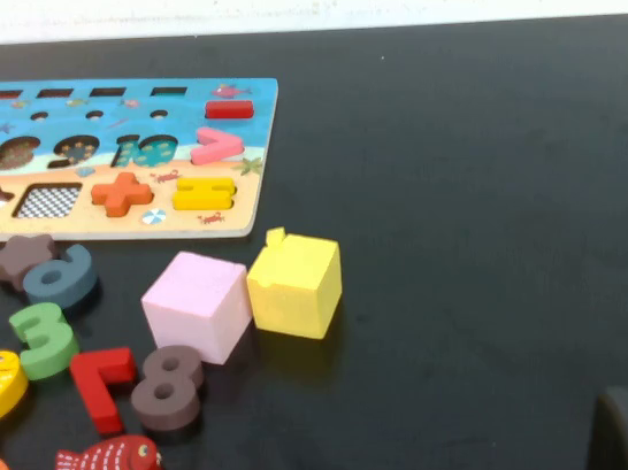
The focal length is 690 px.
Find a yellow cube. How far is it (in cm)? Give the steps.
Pixel: (297, 286)
Opposite edges: (282, 334), (306, 237)
Size in the image = sqrt((306 - 282)^2 + (334 - 237)^2) = 100 px
True size ≈ 5.1 cm
Distance from the camera = focal length * true size / size in the image = 690 * 5.1 / 100 = 35.2 cm
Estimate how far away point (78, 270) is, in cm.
37.8
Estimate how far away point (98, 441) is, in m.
0.311
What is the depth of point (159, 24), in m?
0.628
